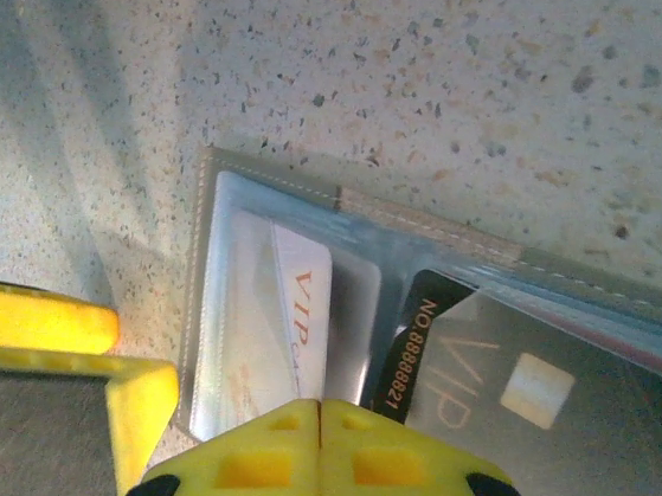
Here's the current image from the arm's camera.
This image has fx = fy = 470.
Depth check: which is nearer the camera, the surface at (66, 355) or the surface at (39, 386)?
surface at (39, 386)

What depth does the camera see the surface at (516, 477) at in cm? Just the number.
9.2

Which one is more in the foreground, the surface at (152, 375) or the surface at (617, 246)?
surface at (617, 246)

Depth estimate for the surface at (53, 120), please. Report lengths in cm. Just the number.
24.1

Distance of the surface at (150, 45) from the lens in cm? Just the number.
17.4

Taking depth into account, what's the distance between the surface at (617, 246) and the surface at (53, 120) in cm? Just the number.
26.3

